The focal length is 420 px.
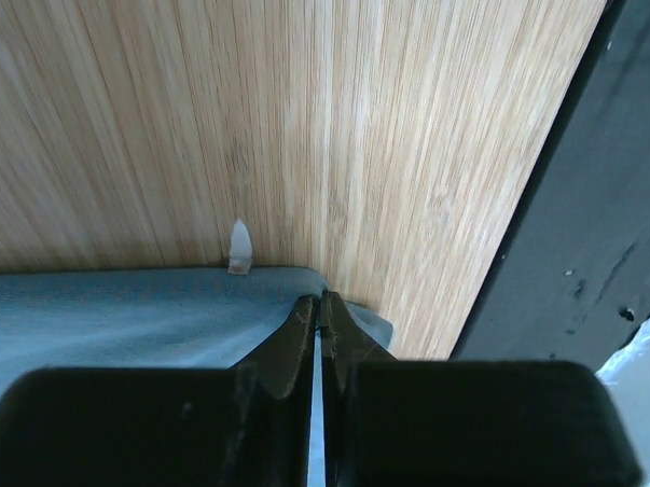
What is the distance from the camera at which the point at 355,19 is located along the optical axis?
0.291 ft

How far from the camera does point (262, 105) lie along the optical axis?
9.7 cm

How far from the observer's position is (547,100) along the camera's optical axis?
0.114 metres

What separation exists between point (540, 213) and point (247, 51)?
111 millimetres

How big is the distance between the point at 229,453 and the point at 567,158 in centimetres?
13.5

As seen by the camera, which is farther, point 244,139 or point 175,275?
point 175,275

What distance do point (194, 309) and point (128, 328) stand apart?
2.2cm

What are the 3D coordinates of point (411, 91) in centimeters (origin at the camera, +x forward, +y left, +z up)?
(10.3, -2.1, 3.7)

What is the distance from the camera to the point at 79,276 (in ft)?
0.390

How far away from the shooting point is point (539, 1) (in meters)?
0.094

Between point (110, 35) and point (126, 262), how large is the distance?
6.3 cm

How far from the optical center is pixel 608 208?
0.149 metres

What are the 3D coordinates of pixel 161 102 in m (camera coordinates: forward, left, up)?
(0.092, 0.036, 0.031)

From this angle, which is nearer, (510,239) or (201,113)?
(201,113)

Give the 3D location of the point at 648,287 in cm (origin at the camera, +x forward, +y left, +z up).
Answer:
(19.3, -15.0, -2.0)

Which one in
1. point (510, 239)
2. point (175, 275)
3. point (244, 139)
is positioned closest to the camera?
point (244, 139)

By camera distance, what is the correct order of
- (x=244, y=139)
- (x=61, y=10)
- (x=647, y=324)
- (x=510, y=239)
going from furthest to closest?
(x=647, y=324), (x=510, y=239), (x=244, y=139), (x=61, y=10)

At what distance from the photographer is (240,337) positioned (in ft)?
0.475

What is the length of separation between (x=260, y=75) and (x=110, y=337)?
96 millimetres

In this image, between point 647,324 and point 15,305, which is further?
point 647,324

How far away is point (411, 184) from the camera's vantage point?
0.124 m

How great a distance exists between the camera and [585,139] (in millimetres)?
125

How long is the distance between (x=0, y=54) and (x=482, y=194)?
12.5 centimetres
